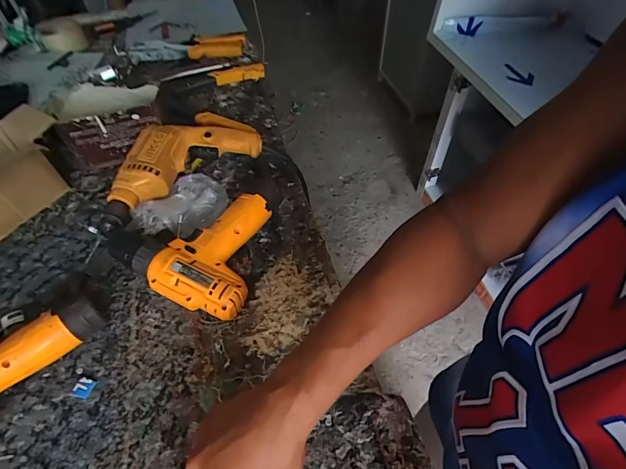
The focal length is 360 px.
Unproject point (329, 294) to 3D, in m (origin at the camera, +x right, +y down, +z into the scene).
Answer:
(0.021, 0.077, 0.465)

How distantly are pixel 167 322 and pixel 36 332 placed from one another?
0.128 metres

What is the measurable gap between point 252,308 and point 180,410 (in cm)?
13.6

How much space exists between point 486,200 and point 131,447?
0.403 meters

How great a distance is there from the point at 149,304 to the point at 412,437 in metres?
0.337

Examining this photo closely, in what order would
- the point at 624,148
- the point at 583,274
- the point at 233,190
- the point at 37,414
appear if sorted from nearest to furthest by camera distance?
the point at 624,148
the point at 583,274
the point at 37,414
the point at 233,190

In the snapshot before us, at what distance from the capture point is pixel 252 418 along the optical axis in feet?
0.914

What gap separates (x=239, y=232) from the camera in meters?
0.471

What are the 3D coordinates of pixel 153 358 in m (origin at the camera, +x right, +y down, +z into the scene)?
(-0.181, 0.141, 0.410)

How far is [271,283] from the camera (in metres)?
0.480

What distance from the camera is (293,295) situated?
1.540 ft

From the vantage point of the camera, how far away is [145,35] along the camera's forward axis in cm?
90.2

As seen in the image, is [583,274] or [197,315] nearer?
[583,274]

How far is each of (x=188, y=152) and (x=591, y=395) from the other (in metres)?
0.540

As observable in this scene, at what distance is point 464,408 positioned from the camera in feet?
1.153

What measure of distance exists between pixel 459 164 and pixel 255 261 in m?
1.362

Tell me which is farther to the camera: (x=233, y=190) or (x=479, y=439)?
(x=233, y=190)

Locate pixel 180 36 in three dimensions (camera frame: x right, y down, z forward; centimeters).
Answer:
(-32.5, -48.6, 89.0)

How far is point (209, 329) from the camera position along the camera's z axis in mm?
437

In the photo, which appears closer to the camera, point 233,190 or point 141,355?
point 141,355

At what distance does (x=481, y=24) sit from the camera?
1.079 m

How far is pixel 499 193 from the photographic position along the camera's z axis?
28.5 cm

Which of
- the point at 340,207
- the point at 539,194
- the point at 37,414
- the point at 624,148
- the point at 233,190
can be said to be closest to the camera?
the point at 624,148
